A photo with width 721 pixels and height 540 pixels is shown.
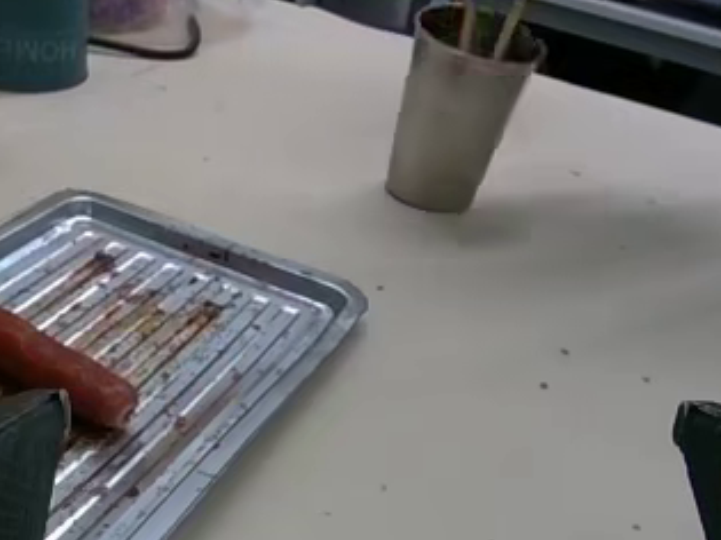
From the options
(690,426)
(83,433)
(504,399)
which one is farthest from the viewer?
(504,399)

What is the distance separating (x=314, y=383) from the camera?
30.1cm

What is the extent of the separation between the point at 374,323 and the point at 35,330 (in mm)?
128

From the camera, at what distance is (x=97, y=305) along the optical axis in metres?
0.313

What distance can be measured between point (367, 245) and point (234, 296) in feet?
0.287

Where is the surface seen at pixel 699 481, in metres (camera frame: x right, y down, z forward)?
(0.037, 0.023, 0.098)

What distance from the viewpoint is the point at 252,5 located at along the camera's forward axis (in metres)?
0.756

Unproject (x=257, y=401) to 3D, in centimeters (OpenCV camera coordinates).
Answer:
(-3.2, 4.0, 27.2)

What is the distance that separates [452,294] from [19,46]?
275mm

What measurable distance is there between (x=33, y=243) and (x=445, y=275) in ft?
0.560

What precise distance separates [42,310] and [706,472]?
254 mm

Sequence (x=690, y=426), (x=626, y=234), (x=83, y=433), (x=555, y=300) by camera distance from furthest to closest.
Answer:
1. (x=626, y=234)
2. (x=555, y=300)
3. (x=83, y=433)
4. (x=690, y=426)

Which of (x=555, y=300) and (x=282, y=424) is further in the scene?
(x=555, y=300)

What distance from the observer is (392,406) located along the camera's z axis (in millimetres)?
299

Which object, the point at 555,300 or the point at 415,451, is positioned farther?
the point at 555,300

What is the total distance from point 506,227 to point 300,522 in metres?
0.250

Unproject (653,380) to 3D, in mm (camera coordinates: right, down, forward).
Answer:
(112, 43, 350)

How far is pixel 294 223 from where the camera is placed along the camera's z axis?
1.352ft

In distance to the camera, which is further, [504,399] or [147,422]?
[504,399]

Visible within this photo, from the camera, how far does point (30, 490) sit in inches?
3.45

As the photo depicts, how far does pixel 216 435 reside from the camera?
26.0 cm

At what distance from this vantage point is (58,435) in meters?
0.097

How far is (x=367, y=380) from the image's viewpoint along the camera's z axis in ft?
1.013
